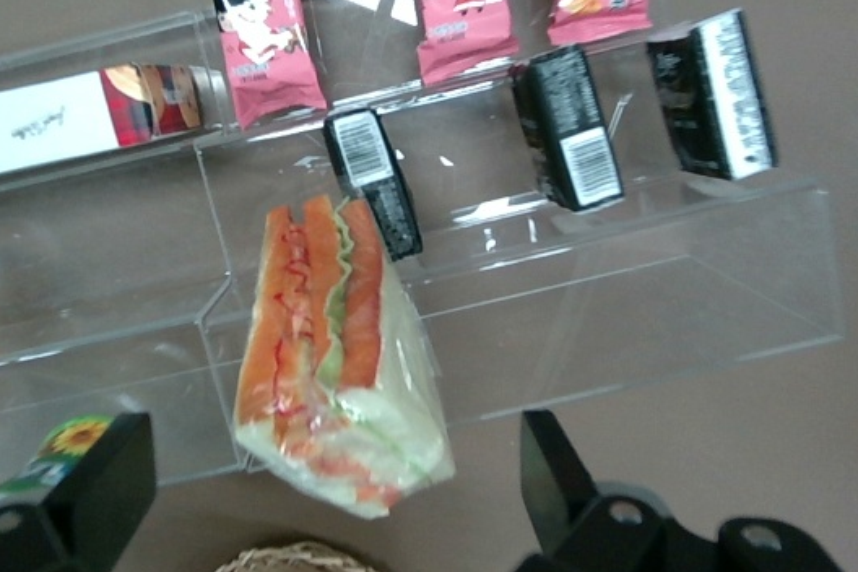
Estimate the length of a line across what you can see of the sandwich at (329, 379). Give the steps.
True span ≈ 11.5 cm
Edge pixels: (297, 218), (356, 514)
Apparent span = √((356 − 297)² + (514 − 218)²) = 302 px
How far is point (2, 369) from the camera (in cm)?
29.9
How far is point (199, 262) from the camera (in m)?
0.436
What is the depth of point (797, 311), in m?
0.288
